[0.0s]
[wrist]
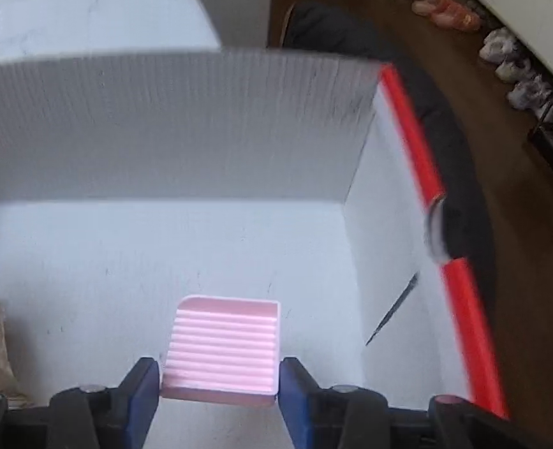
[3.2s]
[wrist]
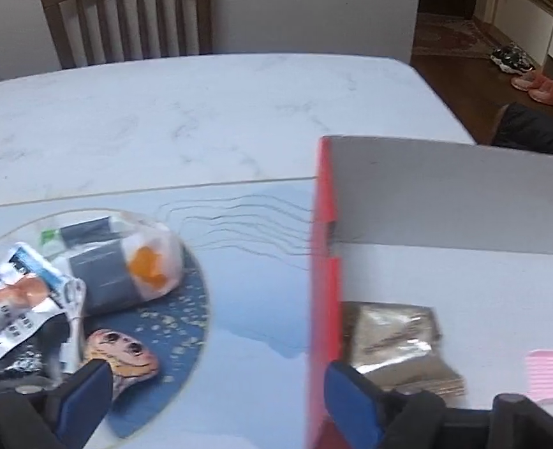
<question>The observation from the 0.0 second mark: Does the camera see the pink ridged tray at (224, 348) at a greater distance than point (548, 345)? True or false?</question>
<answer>False</answer>
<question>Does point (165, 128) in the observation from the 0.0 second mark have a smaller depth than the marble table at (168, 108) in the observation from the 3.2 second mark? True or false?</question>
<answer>True</answer>
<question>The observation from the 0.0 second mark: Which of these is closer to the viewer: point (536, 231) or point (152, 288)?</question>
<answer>Point (152, 288)</answer>
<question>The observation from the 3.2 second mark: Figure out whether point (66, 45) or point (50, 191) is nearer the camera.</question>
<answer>Point (50, 191)</answer>
